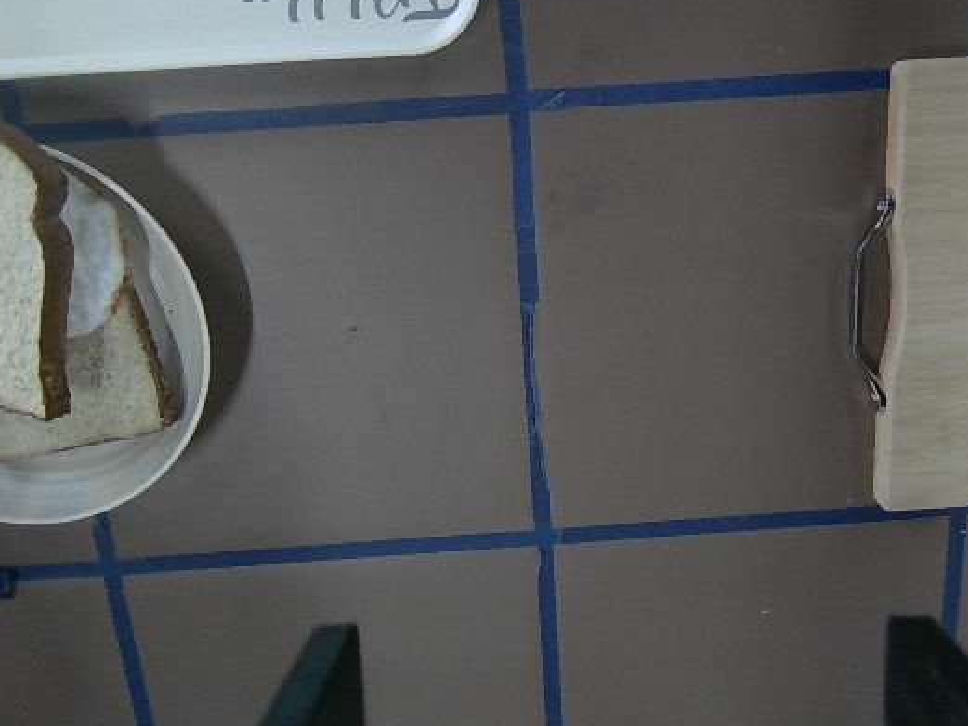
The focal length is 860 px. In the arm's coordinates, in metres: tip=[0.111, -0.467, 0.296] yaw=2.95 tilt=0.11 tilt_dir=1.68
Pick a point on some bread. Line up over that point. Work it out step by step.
Bread: pixel (15, 253)
Going straight down, the gripper lands at: (559, 319)
Error right in the image ≈ -0.242 m
Error up in the image ≈ 0.049 m
Image right, in the arm's axes = (cos(yaw), sin(yaw)) = (cos(2.95), sin(2.95)) = (-0.982, 0.190)
Image up, in the arm's axes = (-sin(yaw), cos(yaw)) = (-0.190, -0.982)
Move = error right × image right + error up × image up = -0.242 × (-0.982, 0.190) + 0.049 × (-0.190, -0.982) = (0.228, -0.094) m
Target = tip + move = (0.111, -0.467) + (0.228, -0.094) = (0.339, -0.561) m
Distance to move = √(0.228² + (-0.094)²) = 0.247 m
Lined up before the move (within 0.02 m)? 0.247 ≥ 0.02, so no
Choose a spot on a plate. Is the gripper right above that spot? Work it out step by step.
Plate: pixel (73, 485)
Going straight down, the gripper lands at: (559, 319)
Error right in the image ≈ -0.258 m
Error up in the image ≈ -0.080 m
Image right, in the arm's axes = (cos(yaw), sin(yaw)) = (cos(2.95), sin(2.95)) = (-0.982, 0.190)
Image up, in the arm's axes = (-sin(yaw), cos(yaw)) = (-0.190, -0.982)
Move = error right × image right + error up × image up = -0.258 × (-0.982, 0.190) + (-0.080) × (-0.190, -0.982) = (0.269, 0.030) m
Target = tip + move = (0.111, -0.467) + (0.269, 0.030) = (0.380, -0.437) m
Distance to move = √(0.269² + 0.030²) = 0.271 m
Lined up (within 0.02 m)? 0.271 ≥ 0.02, so no
